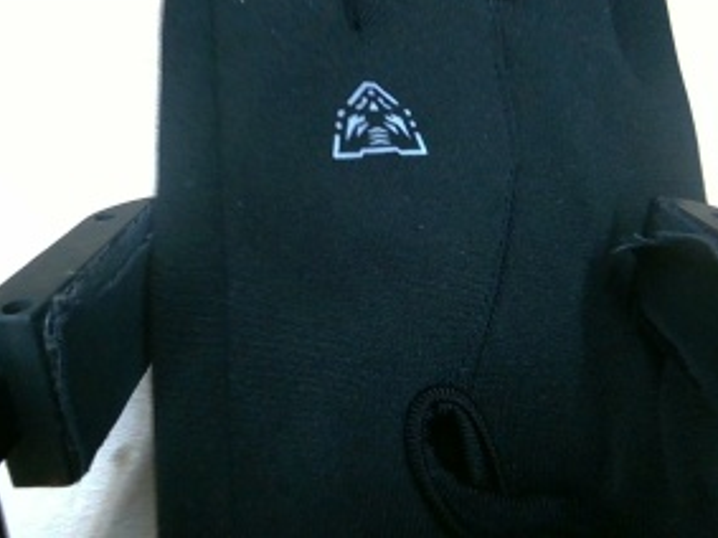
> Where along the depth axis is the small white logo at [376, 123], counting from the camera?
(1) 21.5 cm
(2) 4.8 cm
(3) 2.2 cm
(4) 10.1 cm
(4) 10.1 cm
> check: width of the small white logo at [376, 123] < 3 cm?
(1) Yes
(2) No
(1) Yes
